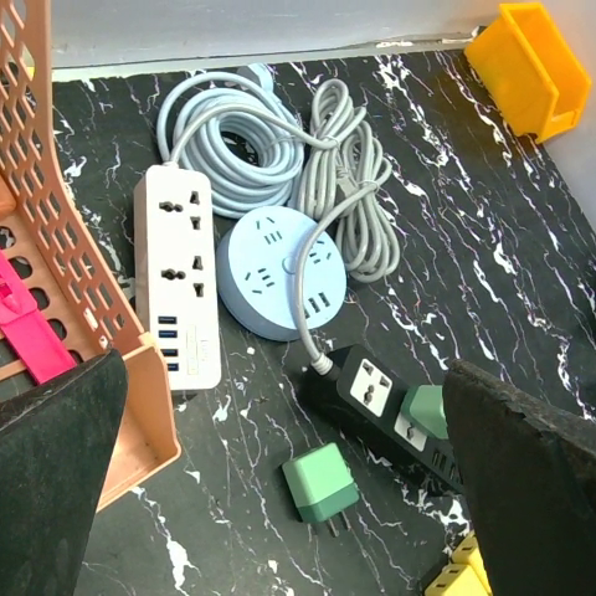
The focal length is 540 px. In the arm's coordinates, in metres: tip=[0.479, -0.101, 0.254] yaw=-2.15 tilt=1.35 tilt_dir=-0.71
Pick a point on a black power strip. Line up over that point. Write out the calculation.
Black power strip: at (358, 397)
Spot straight below the gripper: (96, 471)
Offset right in the image: about 0.171 m
Offset up in the image: about 0.060 m
Image right, in the arm's axes = (cos(yaw), sin(yaw)) = (cos(-2.15), sin(-2.15)) = (-0.547, -0.837)
Image up, in the arm's axes = (-sin(yaw), cos(yaw)) = (0.837, -0.547)
Move = offset right * image right + offset up * image up = 0.171 * (-0.547, -0.837) + 0.060 * (0.837, -0.547) = (-0.043, -0.176) m
Target = tip + move = (0.479, -0.101) + (-0.043, -0.176) = (0.436, -0.277) m
Length of the move = sqrt((-0.043)^2 + (-0.176)^2) = 0.181 m
Already lined up (within 0.02 m)? 0.181 >= 0.02, so no
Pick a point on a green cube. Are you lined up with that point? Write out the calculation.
Green cube: at (322, 484)
Spot straight below the gripper: (96, 471)
Offset right in the image: about 0.150 m
Offset up in the image: about -0.001 m
Image right, in the arm's axes = (cos(yaw), sin(yaw)) = (cos(-2.15), sin(-2.15)) = (-0.547, -0.837)
Image up, in the arm's axes = (-sin(yaw), cos(yaw)) = (0.837, -0.547)
Move = offset right * image right + offset up * image up = 0.150 * (-0.547, -0.837) + (-0.001) * (0.837, -0.547) = (-0.083, -0.125) m
Target = tip + move = (0.479, -0.101) + (-0.083, -0.125) = (0.396, -0.226) m
Length of the move = sqrt((-0.083)^2 + (-0.125)^2) = 0.150 m
Lined up (within 0.02 m)? 0.150 >= 0.02, so no
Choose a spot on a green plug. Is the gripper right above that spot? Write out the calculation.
Green plug: at (424, 400)
Spot straight below the gripper: (96, 471)
Offset right in the image: about 0.217 m
Offset up in the image: about 0.059 m
Image right, in the arm's axes = (cos(yaw), sin(yaw)) = (cos(-2.15), sin(-2.15)) = (-0.547, -0.837)
Image up, in the arm's axes = (-sin(yaw), cos(yaw)) = (0.837, -0.547)
Move = offset right * image right + offset up * image up = 0.217 * (-0.547, -0.837) + 0.059 * (0.837, -0.547) = (-0.069, -0.214) m
Target = tip + move = (0.479, -0.101) + (-0.069, -0.214) = (0.410, -0.315) m
Length of the move = sqrt((-0.069)^2 + (-0.214)^2) = 0.225 m
Lined up (within 0.02 m)? 0.225 >= 0.02, so no
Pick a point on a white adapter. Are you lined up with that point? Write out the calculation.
White adapter: at (171, 193)
Spot straight below the gripper: (96, 471)
Offset right in the image: about 0.014 m
Offset up in the image: about 0.183 m
Image right, in the arm's axes = (cos(yaw), sin(yaw)) = (cos(-2.15), sin(-2.15)) = (-0.547, -0.837)
Image up, in the arm's axes = (-sin(yaw), cos(yaw)) = (0.837, -0.547)
Move = offset right * image right + offset up * image up = 0.014 * (-0.547, -0.837) + 0.183 * (0.837, -0.547) = (0.146, -0.112) m
Target = tip + move = (0.479, -0.101) + (0.146, -0.112) = (0.625, -0.213) m
Length of the move = sqrt(0.146^2 + (-0.112)^2) = 0.184 m
Lined up (within 0.02 m)? 0.184 >= 0.02, so no
